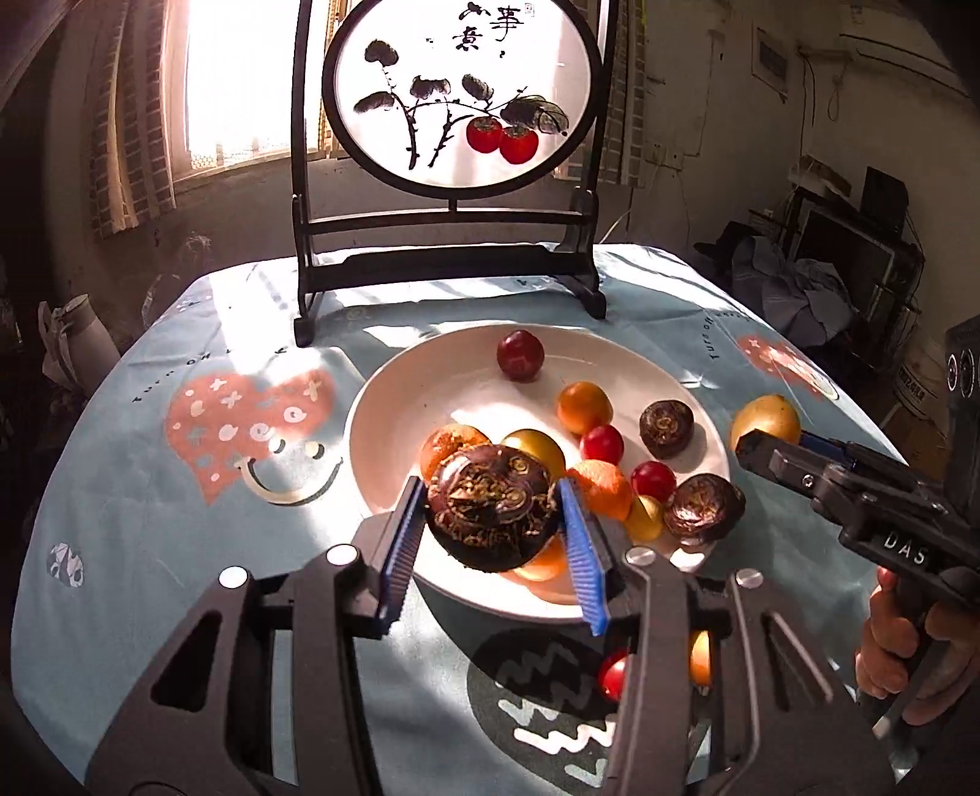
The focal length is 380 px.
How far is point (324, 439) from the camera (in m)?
0.25
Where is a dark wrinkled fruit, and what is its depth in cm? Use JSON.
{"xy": [491, 509], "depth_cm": 10.5}
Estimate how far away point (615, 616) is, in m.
0.06
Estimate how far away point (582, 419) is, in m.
0.26
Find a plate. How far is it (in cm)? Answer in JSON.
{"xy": [444, 379], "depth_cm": 30.5}
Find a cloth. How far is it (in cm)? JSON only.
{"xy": [182, 390], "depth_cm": 25.7}
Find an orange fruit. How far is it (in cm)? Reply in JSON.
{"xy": [583, 407], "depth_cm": 25.4}
